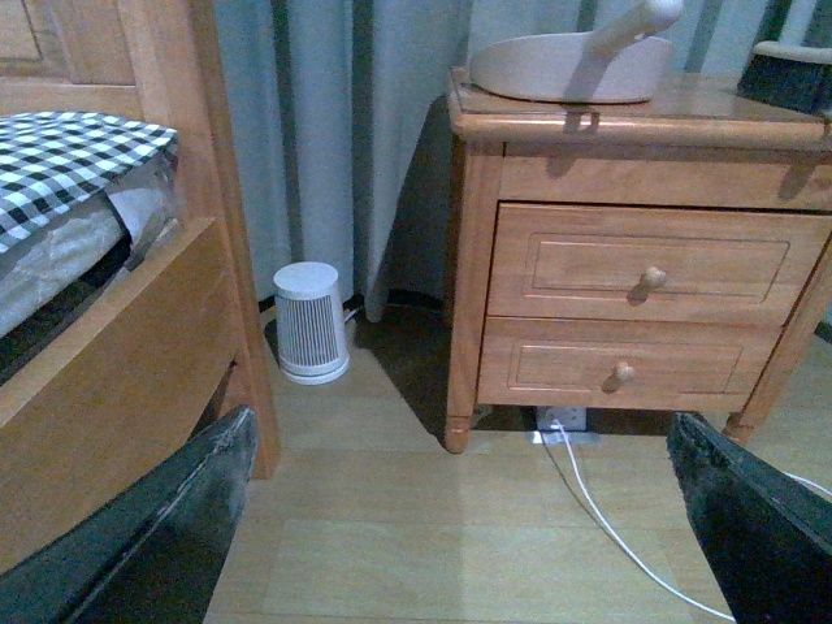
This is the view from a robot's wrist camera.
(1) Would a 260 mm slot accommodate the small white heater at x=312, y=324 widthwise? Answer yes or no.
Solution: Yes
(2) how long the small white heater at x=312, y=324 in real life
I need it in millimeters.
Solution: 223 mm
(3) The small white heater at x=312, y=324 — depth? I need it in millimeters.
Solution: 887 mm
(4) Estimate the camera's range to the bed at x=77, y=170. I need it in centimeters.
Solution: 36.6 cm
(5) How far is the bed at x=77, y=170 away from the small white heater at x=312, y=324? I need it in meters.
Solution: 0.537 m
